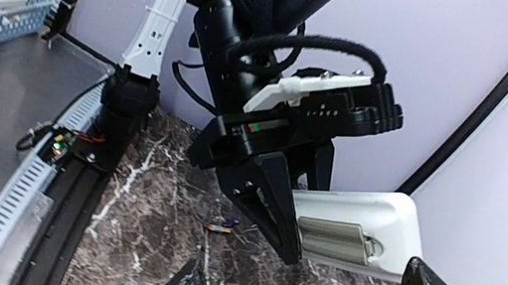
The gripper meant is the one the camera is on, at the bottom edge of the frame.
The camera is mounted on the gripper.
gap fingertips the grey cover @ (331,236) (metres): 0.090
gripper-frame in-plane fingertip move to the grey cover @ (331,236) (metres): 0.015 right / 0.057 down
